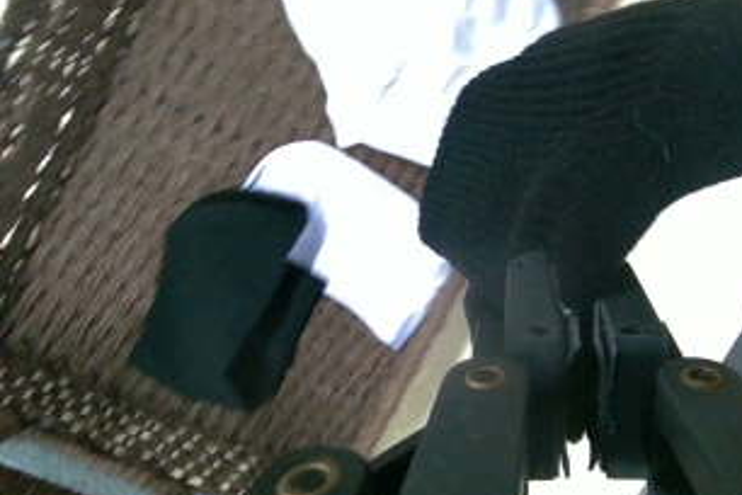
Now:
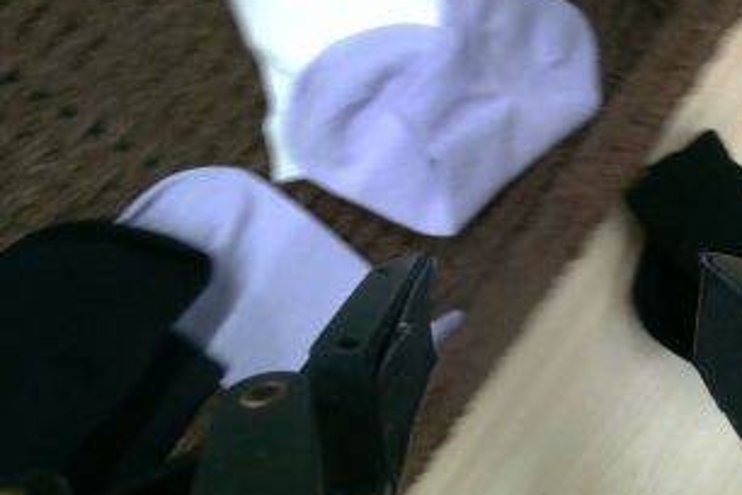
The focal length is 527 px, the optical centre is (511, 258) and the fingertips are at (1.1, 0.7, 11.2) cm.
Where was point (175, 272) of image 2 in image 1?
[284, 219]
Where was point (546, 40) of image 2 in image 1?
[518, 13]
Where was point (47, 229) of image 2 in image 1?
[199, 200]
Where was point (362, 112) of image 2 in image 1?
[390, 89]
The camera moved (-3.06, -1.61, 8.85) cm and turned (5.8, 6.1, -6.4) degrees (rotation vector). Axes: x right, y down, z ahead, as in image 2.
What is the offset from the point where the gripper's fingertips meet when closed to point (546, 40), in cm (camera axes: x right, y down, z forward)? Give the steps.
In image 1: (518, 13)
Lens distortion: small
Without the rotation = (518, 13) rotated by (-5.8, -6.1, 6.4) degrees = (486, 74)
Shift in x = 486 - 546 = -60 px
Pixels from centre = 486 - 511 = -25 px
Depth = (focal length × move right - pixels from centre × move ahead) / shift = (527 × (-3.06) - (-25) × 8.85) / (-60) = (-1612.62 - (-221.25)) / (-60) = -1391.37 / (-60) = 23.2 cm
Right of the camera = (x - centre x) × depth / focal length = (546 - 511) × 23.2 / 527 = 1.5 cm
Down from the camera = (y - centre y) × depth / focal length = (40 - 258) × 23.2 / 527 = -9.6 cm
Offset = (right, down, depth) - fingertips = (1.5, -9.6, 23.2) - (1.1, 0.7, 11.2) = (0.4, -10.3, 12.0) cm
Between the fingers? no
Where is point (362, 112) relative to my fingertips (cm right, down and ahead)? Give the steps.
In image 1: (390, 89)
Lens distortion: small, but the parallax is too slight for a reliable depth
Depth by eye ≈ 21.1 cm
Right of the camera = (x - centre x) × depth / focal length = (362 - 511) × 21.1 / 527 = -6.0 cm
Down from the camera = (y - centre y) × depth / focal length = (112 - 258) × 21.1 / 527 = -5.8 cm
Offset = (right, down, depth) - fingertips = (-6.0, -5.8, 21.1) - (1.1, 0.7, 11.2) = (-7.1, -6.5, 9.9) cm
Between the fingers? no
